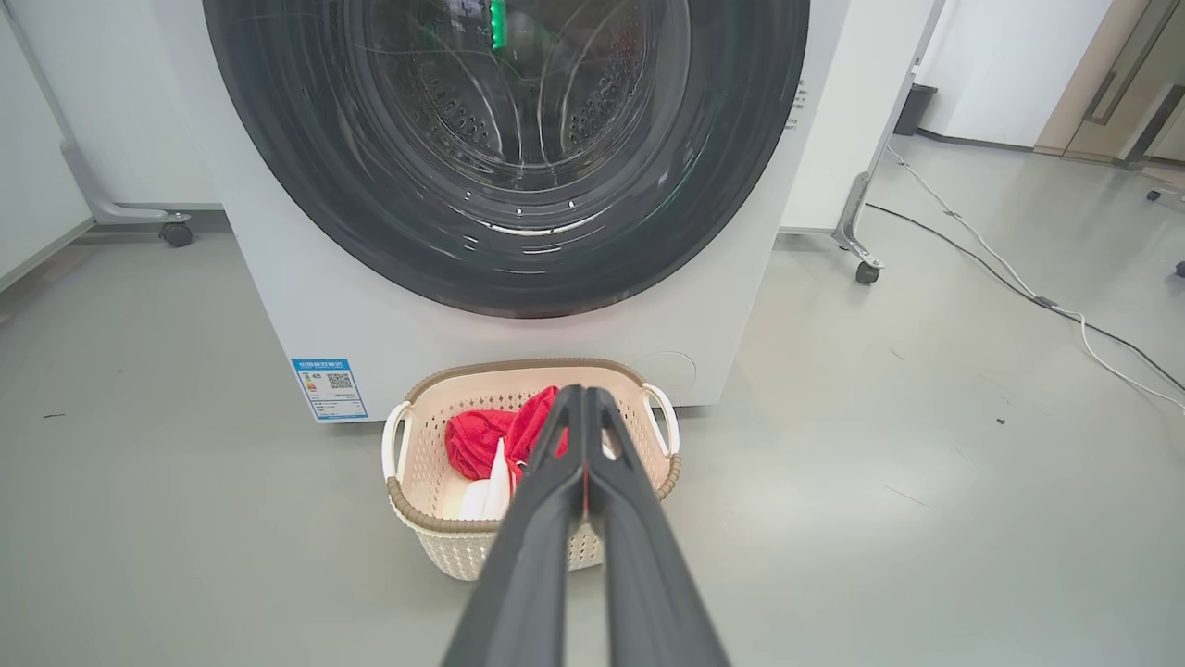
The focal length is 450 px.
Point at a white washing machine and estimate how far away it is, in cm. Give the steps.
Position in the image: (504, 165)
Edge pixels: (226, 211), (781, 211)
Apparent size = 781 - 226 = 555 px
Actual size ≈ 56.6 cm
Depth = focal length × actual size / apparent size = 450 × 56.6 / 555 = 45.9 cm
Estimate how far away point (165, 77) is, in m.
0.81
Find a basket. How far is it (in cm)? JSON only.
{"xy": [492, 385], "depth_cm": 55.3}
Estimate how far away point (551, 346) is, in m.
0.57
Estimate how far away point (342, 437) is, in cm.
61.6
